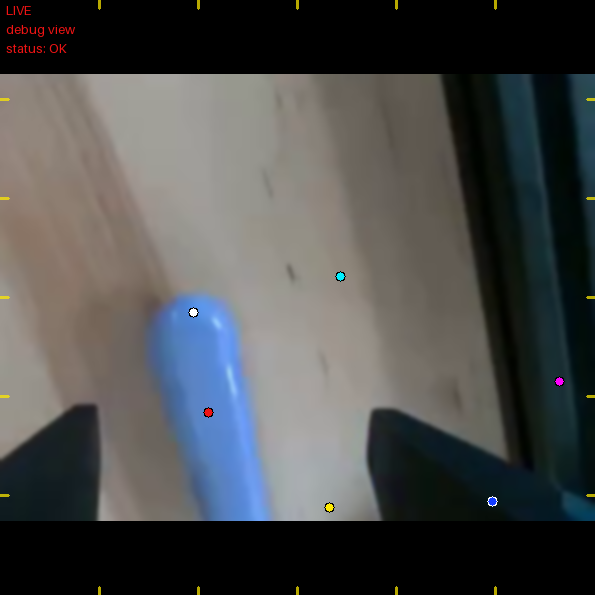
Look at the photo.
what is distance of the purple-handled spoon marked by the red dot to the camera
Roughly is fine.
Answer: 143 millimetres.
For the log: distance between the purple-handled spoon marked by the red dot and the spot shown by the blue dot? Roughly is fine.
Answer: 79 millimetres.
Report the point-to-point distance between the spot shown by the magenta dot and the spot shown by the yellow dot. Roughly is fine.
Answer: 62 millimetres.
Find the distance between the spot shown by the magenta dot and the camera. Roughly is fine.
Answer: 157 millimetres.
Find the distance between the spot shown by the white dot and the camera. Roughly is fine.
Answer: 138 millimetres.
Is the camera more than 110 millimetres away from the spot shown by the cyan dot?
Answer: Yes.
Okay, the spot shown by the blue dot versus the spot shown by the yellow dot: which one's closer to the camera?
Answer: The spot shown by the blue dot.
